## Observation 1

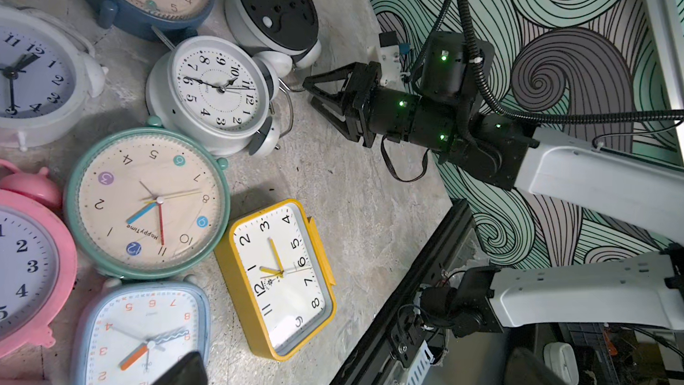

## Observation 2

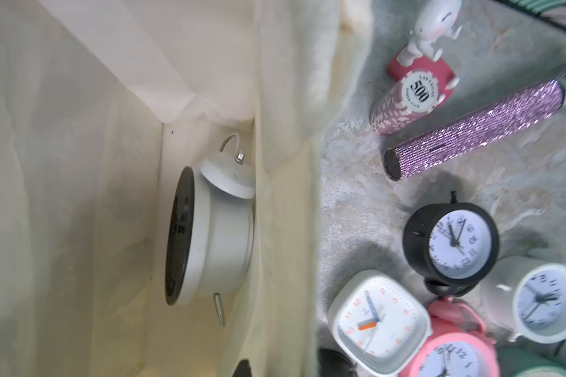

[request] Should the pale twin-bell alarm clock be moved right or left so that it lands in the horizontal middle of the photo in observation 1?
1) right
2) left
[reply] 1
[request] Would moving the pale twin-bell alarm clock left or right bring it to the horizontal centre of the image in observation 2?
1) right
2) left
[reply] 2
